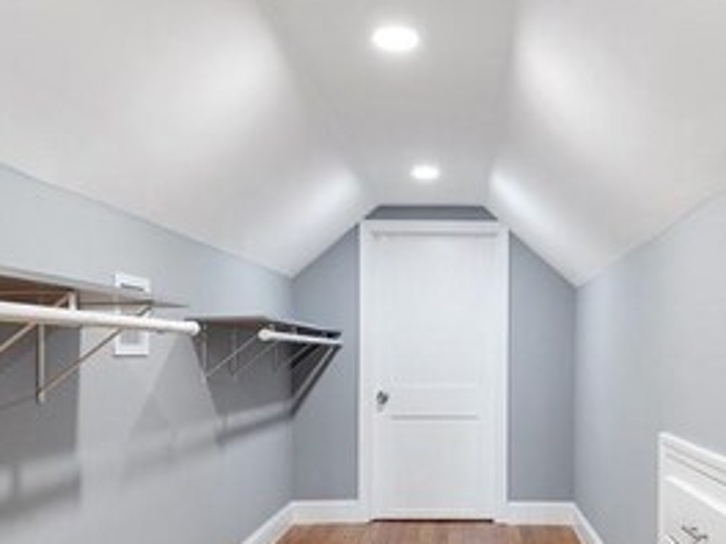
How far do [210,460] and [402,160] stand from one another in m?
1.88

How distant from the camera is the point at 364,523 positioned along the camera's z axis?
17.2ft

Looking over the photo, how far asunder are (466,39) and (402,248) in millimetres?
2834

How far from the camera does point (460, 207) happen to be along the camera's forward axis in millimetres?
5472

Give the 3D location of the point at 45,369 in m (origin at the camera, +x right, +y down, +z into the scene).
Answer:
(-0.86, 0.28, 2.30)

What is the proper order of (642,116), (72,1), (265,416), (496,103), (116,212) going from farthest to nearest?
1. (265,416)
2. (496,103)
3. (116,212)
4. (642,116)
5. (72,1)

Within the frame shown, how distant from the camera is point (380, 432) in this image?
540cm

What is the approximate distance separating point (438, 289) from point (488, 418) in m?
0.96

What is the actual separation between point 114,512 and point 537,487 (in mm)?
3313

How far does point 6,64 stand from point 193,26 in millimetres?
596

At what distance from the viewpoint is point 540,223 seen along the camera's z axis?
4.54 metres

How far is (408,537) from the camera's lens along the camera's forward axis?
191 inches

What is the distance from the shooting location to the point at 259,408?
4.54m

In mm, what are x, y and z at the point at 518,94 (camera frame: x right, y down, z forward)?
(629, -686, 3157)

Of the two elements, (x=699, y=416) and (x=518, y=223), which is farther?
(x=518, y=223)

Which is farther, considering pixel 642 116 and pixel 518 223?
pixel 518 223

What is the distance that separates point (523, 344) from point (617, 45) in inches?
137

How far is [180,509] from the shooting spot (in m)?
3.27

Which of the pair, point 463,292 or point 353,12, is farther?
point 463,292

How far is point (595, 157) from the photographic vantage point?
2870 millimetres

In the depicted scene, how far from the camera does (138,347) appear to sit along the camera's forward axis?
9.53 ft

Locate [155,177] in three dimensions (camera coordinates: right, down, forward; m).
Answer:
(-0.68, -0.30, 2.87)

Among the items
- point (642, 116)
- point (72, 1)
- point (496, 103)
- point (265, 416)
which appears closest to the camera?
point (72, 1)
